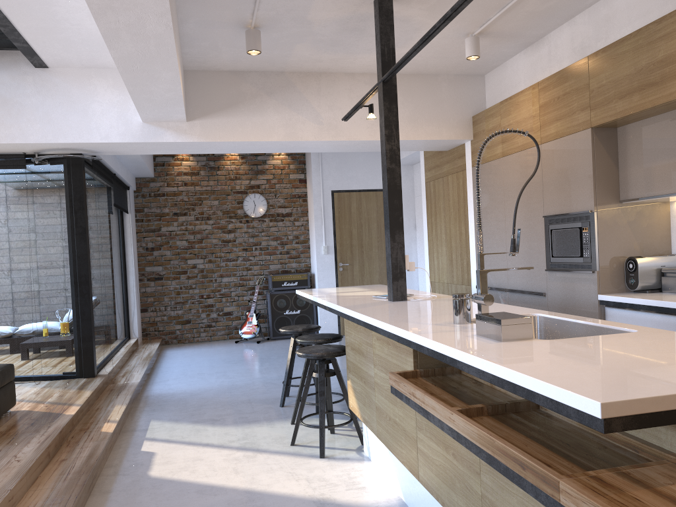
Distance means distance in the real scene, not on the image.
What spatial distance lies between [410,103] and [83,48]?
2.81m

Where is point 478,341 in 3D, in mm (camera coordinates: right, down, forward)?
(501, 281, 2080)

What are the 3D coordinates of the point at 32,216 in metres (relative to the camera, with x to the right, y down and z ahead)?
(-2.82, -0.42, 5.39)

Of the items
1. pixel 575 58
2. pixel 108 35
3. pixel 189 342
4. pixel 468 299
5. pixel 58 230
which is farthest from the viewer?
pixel 189 342

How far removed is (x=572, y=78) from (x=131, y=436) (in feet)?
13.2

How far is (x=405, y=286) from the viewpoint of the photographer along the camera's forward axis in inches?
149

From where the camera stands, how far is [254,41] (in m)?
4.10

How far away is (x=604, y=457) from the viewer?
1425mm

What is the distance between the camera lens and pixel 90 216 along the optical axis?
19.0ft

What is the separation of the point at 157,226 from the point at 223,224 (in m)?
0.93

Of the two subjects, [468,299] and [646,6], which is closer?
[468,299]

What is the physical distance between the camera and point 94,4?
8.68 ft

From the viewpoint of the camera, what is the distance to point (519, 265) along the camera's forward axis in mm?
4909

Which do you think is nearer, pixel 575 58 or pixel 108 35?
pixel 108 35

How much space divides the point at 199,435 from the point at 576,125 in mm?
3418

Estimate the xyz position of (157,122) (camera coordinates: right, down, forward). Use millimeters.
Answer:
(-1537, -1192, 4982)

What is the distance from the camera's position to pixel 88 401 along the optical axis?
4.57 meters

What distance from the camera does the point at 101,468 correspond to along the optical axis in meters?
3.51

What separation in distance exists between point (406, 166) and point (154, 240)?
12.6ft

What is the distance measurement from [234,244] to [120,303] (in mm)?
1911

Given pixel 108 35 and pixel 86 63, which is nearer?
pixel 108 35

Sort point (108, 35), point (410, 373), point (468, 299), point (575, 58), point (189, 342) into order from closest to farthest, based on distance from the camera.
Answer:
point (410, 373), point (468, 299), point (108, 35), point (575, 58), point (189, 342)

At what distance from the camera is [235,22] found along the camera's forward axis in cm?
405
